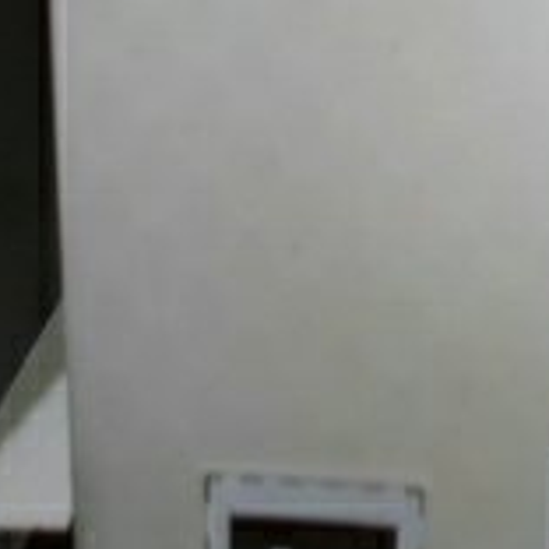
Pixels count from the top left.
Query: Is the spot at pixel [22, 286] nearer to the point the photo was taken from than the spot at pixel [367, 149]? Answer yes or no.
Result: no
Query: For the log: distance between the spot at pixel [367, 149] and the spot at pixel [367, 332]?
Result: 1.2 centimeters
Query: For the spot at pixel [219, 272] and the spot at pixel [15, 47], whose distance to the camera is larger?
Result: the spot at pixel [15, 47]
